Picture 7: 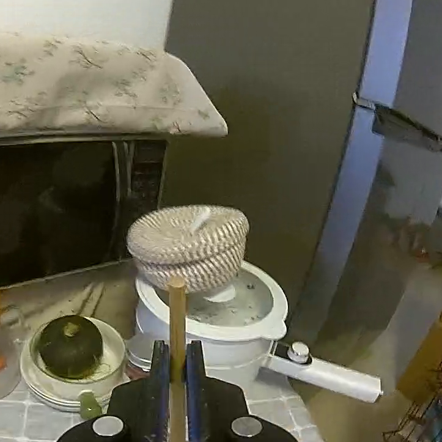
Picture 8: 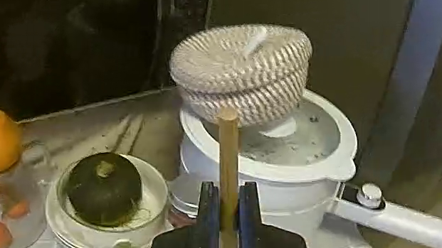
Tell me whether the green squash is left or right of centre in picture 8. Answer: Left
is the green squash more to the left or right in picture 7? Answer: Left
